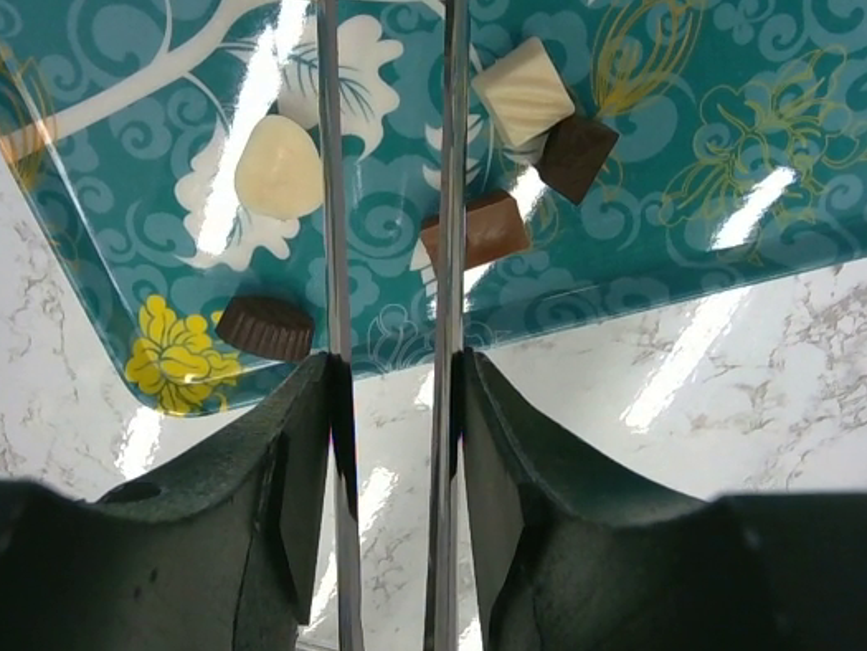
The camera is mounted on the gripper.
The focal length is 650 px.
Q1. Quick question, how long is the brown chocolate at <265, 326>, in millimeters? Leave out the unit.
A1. 34

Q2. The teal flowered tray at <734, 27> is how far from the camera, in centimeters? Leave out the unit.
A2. 21.8

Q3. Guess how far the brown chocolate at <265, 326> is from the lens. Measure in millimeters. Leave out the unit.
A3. 238

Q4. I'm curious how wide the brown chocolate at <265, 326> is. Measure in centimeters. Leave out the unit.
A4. 2.2

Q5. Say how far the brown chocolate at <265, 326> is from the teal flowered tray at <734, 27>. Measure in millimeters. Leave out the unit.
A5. 194

